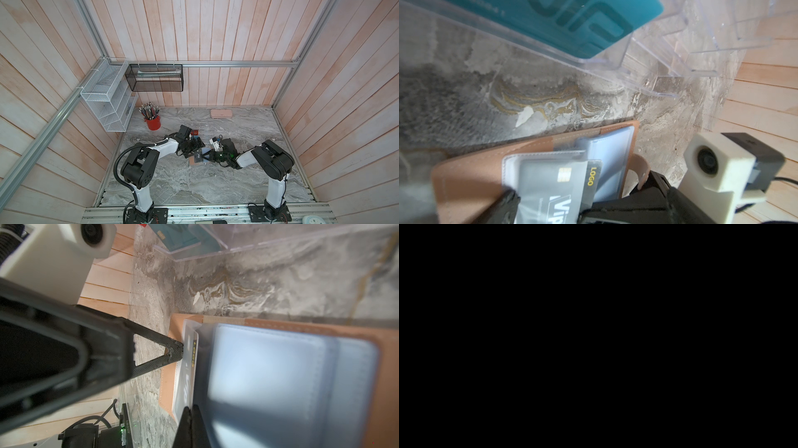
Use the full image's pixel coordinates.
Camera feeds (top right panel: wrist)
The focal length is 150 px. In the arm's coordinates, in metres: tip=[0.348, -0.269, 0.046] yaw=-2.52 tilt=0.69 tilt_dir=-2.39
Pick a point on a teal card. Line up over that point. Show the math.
Teal card: pixel (565, 5)
Going straight down, the gripper lands at: (574, 176)
Error right in the picture ≈ -0.010 m
Error up in the picture ≈ 0.094 m
Picture right, in the arm's axes = (cos(yaw), sin(yaw)) = (cos(-2.52), sin(-2.52)) = (-0.813, -0.582)
Picture up, in the arm's axes = (-sin(yaw), cos(yaw)) = (0.582, -0.813)
Move = error right × picture right + error up × picture up = -0.010 × (-0.813, -0.582) + 0.094 × (0.582, -0.813) = (0.063, -0.071) m
New position = tip + move = (0.348, -0.269) + (0.063, -0.071) = (0.411, -0.340) m
Distance to move = √(0.063² + (-0.071)²) = 0.095 m
Already lined up (within 0.02 m)? 0.095 ≥ 0.02, so no
